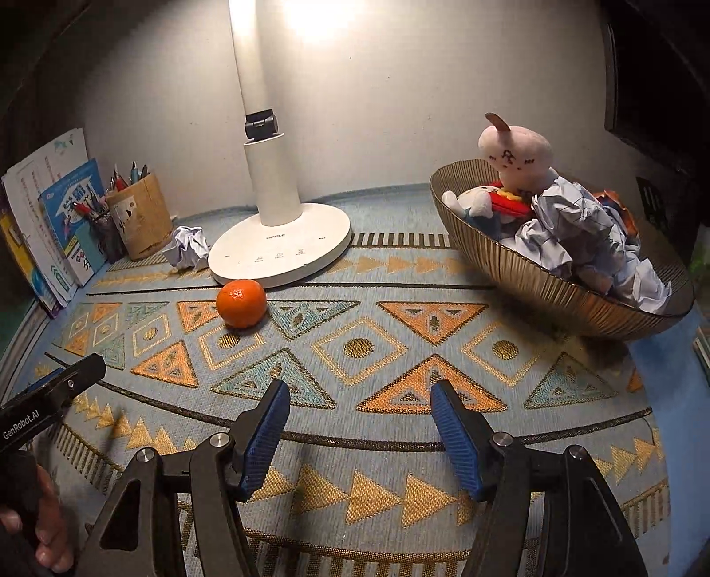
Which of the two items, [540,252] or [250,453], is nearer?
[250,453]

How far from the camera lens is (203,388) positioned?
16.3 centimetres

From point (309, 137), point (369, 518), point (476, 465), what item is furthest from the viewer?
point (309, 137)

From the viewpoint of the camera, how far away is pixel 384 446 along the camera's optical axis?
13.1 cm

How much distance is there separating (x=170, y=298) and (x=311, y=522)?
0.256 meters

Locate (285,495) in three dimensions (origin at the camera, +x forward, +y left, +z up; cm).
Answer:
(11.4, 3.7, -9.2)

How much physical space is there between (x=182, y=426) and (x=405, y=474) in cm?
14.1

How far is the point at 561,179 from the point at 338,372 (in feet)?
0.622

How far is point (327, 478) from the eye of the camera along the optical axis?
120 millimetres

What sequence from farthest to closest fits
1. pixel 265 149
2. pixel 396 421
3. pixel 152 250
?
pixel 152 250, pixel 265 149, pixel 396 421

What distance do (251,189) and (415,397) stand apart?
1.143 ft

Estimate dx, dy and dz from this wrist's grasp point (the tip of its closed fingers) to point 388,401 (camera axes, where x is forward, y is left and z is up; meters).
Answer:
(0.021, -0.016, -0.013)

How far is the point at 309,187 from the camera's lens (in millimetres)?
331

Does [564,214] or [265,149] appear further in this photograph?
[265,149]

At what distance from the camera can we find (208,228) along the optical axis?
1.157 feet

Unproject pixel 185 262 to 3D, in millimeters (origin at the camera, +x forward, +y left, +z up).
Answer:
(265, 198, 60)

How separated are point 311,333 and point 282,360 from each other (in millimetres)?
29

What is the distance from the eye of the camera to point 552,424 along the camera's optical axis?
12.3 cm

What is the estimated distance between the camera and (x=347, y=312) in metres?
0.204

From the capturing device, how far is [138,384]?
165 mm

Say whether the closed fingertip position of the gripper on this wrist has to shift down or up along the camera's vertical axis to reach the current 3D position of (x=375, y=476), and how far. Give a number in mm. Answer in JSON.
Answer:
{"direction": "down", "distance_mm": 44}

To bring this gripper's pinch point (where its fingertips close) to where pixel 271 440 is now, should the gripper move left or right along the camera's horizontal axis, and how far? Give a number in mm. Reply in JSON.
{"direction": "left", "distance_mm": 31}

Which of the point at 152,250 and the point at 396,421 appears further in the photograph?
the point at 152,250

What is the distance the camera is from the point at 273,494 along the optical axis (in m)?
0.114

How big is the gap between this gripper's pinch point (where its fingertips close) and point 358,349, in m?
0.051

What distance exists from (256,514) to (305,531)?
2.7 centimetres

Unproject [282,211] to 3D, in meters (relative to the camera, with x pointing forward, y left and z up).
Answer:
(0.279, 0.084, 0.114)
